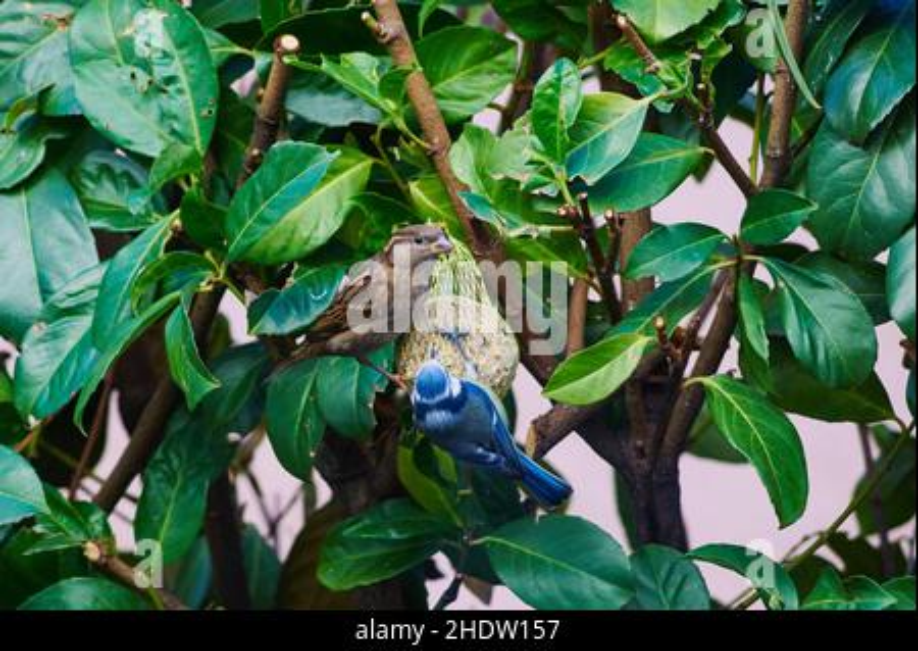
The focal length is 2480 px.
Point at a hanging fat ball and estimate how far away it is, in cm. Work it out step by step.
Position in the image: (462, 329)
Endpoints: (439, 260), (494, 392)
Size in pixels = √((494 - 439)² + (392 - 260)²) = 143 px
Real size ≈ 8.9 cm
Depth = focal length · real size / size in pixels = 2480 · 8.9 / 143 = 154.3 cm
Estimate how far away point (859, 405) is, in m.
1.76
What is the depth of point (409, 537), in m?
1.78
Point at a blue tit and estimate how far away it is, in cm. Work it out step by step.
Position in the image: (478, 431)
Endpoints: (417, 378), (559, 503)
Size in pixels = √((559 - 417)² + (503 - 378)²) = 189 px
Real size ≈ 11.2 cm
Depth = focal length · real size / size in pixels = 2480 · 11.2 / 189 = 147.0 cm
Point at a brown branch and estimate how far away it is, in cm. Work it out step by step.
Position in the image: (156, 413)
Endpoints: (107, 511), (219, 288)
Size in pixels = √((219 - 107)² + (511 - 288)²) = 250 px
Real size ≈ 18.7 cm
Depth = focal length · real size / size in pixels = 2480 · 18.7 / 250 = 185.5 cm
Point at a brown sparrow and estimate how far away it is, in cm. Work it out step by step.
Position in the image: (376, 298)
Endpoints: (292, 362), (439, 227)
Size in pixels = √((439 - 292)² + (362 - 227)²) = 200 px
Real size ≈ 12.9 cm
Depth = focal length · real size / size in pixels = 2480 · 12.9 / 200 = 160.0 cm
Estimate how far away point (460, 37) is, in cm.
165.0
